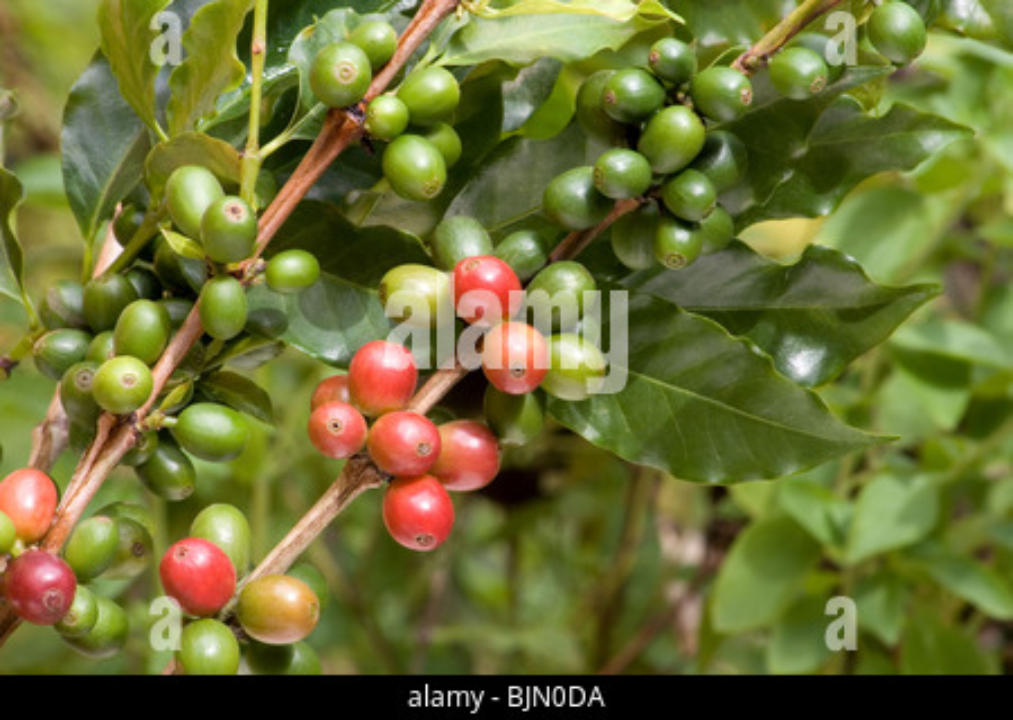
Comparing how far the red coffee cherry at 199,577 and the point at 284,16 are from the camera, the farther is the point at 284,16.
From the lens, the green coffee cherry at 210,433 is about 341 millimetres away.
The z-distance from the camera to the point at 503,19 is 355 millimetres.
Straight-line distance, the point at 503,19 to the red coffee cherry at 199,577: 128 millimetres.
